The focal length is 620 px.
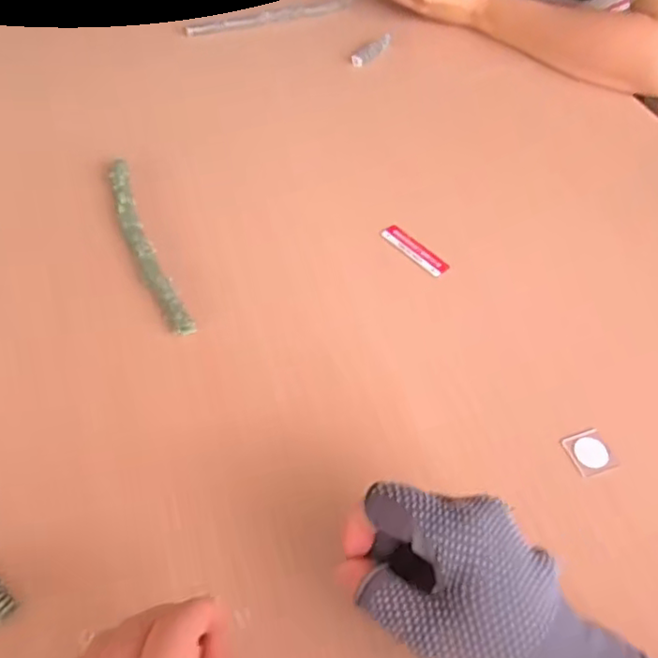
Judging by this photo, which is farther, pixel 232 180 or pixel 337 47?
pixel 337 47

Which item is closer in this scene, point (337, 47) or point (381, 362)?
point (381, 362)

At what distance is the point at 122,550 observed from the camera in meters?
0.38

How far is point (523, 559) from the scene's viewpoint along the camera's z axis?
28.7 centimetres

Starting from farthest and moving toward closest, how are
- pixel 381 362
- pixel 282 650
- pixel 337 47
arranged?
pixel 337 47 → pixel 381 362 → pixel 282 650

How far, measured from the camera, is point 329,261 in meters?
0.54

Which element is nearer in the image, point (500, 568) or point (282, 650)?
point (500, 568)

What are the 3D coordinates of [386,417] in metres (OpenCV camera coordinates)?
(0.041, 0.063, 0.443)

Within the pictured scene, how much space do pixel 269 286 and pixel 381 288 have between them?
0.09 m

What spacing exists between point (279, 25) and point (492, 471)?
609mm

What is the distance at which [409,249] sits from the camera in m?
0.55

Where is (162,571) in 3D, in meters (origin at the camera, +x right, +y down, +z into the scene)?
(-0.100, 0.146, 0.375)

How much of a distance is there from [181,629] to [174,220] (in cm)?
37.5

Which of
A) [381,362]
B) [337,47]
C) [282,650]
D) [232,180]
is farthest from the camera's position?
[337,47]

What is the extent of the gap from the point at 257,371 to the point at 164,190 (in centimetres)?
21.8

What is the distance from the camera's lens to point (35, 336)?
1.569 feet

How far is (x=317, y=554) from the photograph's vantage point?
38.4cm

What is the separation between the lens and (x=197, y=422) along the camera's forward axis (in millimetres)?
441

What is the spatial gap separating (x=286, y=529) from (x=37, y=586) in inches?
5.81

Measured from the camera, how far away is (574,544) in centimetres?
39.1

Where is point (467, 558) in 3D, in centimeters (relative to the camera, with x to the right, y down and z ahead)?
(6.1, 10.2, 27.6)

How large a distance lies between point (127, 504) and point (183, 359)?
11.7 cm

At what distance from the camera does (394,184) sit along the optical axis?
61.2cm
